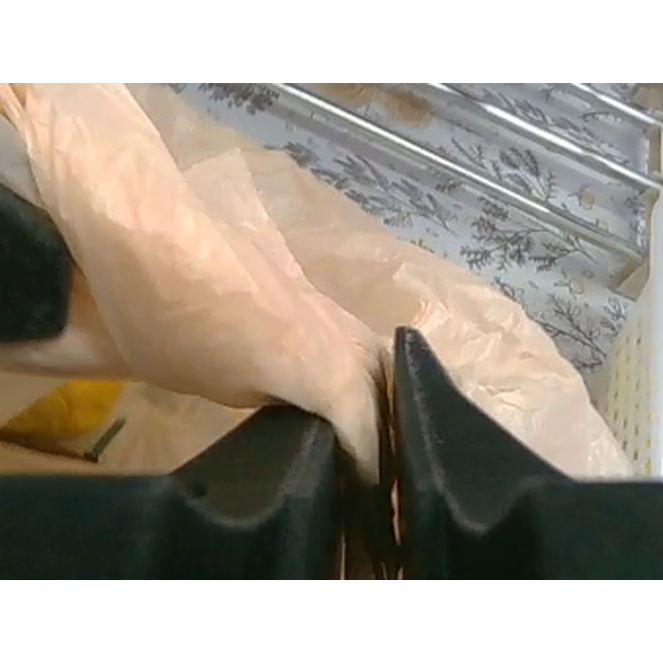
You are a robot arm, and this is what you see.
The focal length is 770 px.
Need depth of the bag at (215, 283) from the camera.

I'd estimate 9cm.

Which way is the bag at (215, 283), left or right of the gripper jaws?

Left, no doubt.

